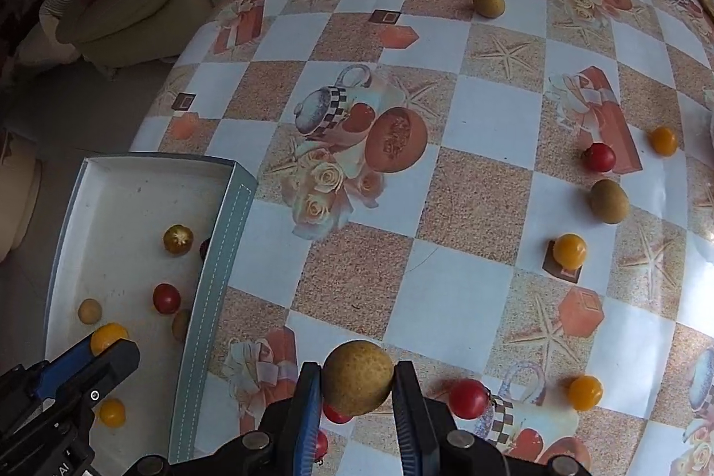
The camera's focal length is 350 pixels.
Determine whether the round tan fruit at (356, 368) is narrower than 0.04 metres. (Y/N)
Y
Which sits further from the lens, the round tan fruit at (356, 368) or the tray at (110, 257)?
the tray
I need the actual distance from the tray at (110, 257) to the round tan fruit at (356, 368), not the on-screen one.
~0.294 metres
